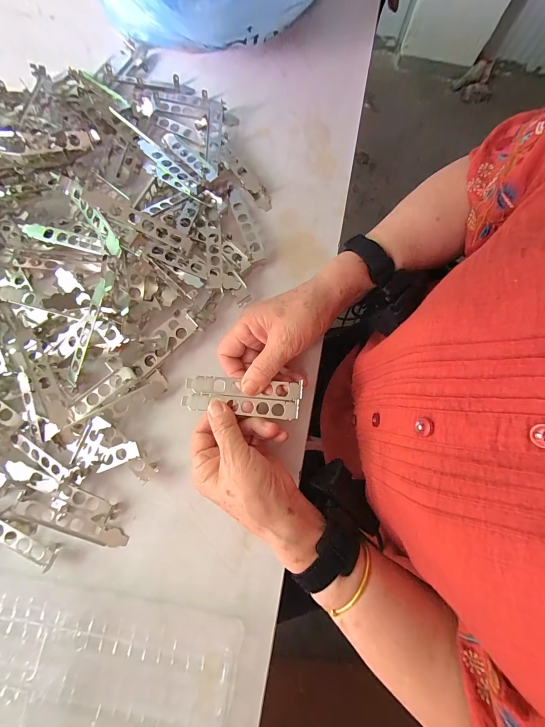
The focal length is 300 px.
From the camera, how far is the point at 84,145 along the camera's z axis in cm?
37.2

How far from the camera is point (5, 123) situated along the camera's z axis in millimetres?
377

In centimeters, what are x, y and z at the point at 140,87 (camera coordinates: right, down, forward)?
(-17.8, -37.1, 39.9)

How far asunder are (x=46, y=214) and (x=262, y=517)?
42.6 cm

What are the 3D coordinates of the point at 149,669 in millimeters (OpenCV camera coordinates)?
(-119, 295, 287)

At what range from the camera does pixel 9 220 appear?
13.79 inches

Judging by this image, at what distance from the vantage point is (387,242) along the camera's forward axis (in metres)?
0.299

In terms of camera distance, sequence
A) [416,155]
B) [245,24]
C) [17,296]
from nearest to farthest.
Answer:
[17,296] < [245,24] < [416,155]

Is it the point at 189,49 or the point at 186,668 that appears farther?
the point at 189,49

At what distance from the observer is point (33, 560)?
0.978ft

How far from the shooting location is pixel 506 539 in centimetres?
15.6

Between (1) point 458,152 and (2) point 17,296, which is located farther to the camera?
(1) point 458,152

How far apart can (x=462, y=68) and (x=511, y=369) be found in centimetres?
181.4

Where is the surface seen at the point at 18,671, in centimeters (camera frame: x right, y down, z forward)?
(-24.3, 29.4, 28.3)

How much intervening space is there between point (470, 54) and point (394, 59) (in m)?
0.349

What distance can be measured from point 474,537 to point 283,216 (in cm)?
37.6

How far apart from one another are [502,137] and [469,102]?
1.471 metres

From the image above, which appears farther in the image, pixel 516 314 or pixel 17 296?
pixel 17 296

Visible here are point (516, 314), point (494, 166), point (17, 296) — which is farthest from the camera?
point (17, 296)

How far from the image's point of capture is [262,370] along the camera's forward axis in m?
0.282

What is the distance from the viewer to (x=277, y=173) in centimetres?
39.4

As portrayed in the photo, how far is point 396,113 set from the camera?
1230 millimetres

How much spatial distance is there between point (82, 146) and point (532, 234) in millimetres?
481
